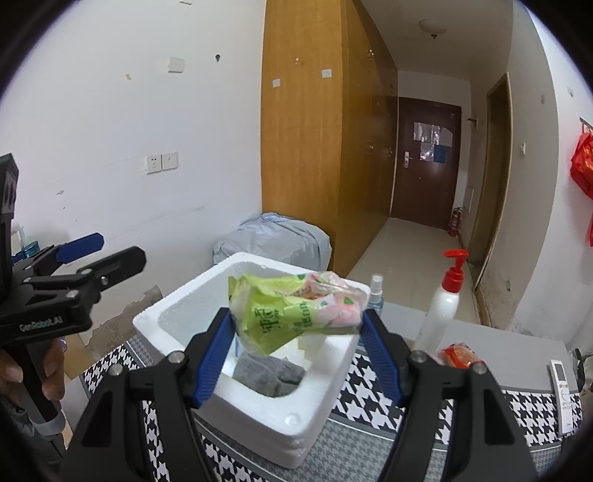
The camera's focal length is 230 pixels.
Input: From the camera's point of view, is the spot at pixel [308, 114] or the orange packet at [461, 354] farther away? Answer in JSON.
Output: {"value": "spot at pixel [308, 114]"}
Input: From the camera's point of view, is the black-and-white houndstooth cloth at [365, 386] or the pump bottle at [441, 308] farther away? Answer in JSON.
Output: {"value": "black-and-white houndstooth cloth"}
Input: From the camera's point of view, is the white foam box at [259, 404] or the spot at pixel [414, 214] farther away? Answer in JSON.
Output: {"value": "spot at pixel [414, 214]"}
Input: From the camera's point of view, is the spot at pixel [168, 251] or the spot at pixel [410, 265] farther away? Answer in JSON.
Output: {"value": "spot at pixel [410, 265]"}
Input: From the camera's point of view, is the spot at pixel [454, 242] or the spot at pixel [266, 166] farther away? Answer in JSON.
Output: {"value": "spot at pixel [454, 242]"}
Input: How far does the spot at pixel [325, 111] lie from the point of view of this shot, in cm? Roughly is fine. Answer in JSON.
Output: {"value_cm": 114}
